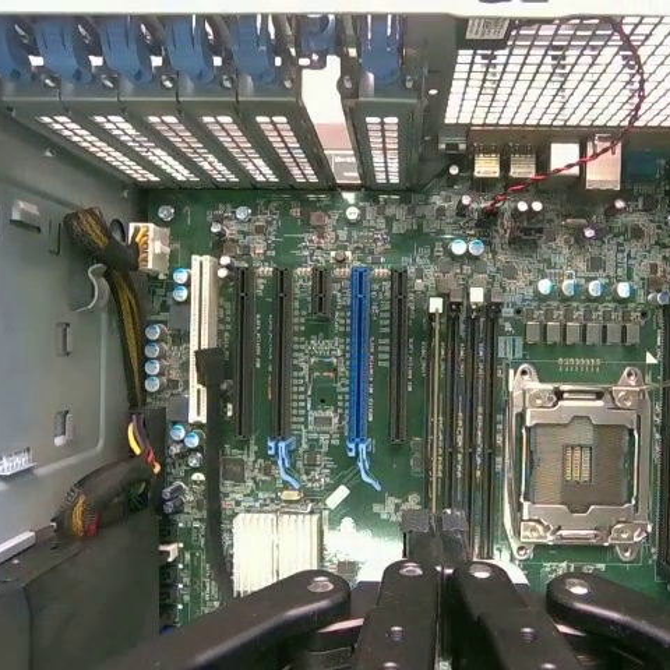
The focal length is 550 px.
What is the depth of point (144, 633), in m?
0.258
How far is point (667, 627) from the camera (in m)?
0.087
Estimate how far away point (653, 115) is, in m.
0.242
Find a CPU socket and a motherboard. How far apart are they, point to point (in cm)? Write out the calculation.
CPU socket: pixel (578, 438), depth ≈ 28.9 cm
Motherboard: pixel (438, 349), depth ≈ 29.0 cm
Difference in the image plane ≈ 8.7 cm
Depth difference = 29.0 - 28.9 = 0.1 cm
Total distance = sqrt(difference in the image plane^2 + depth difference^2) = sqrt(8.7^2 + 0.1^2) = 8.7 cm
